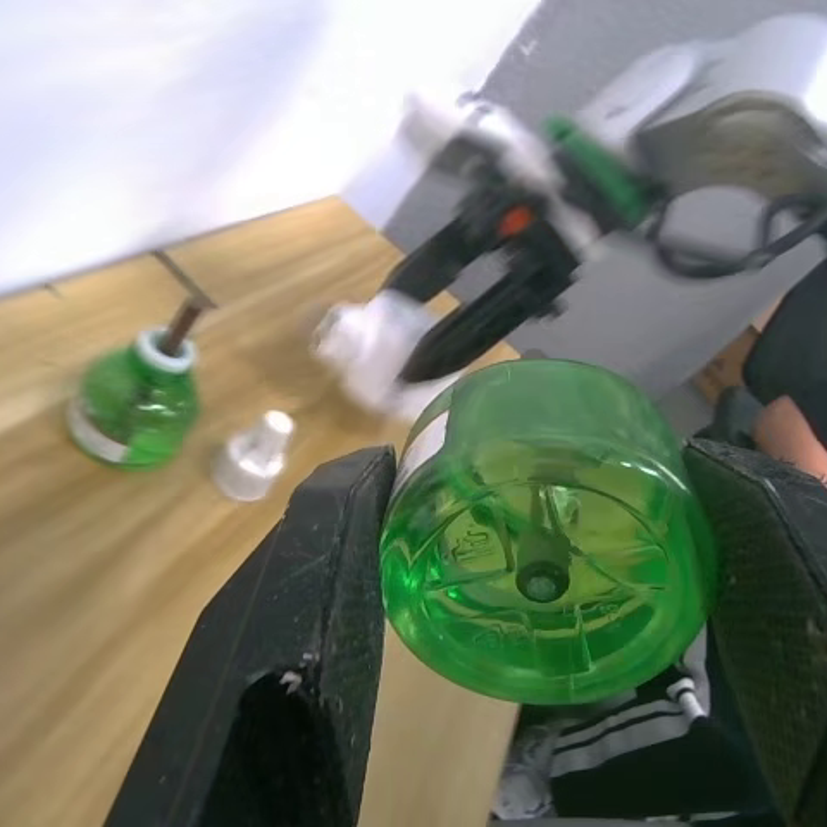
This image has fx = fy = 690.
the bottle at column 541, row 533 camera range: 8.6 cm
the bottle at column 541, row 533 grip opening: 4.1 cm
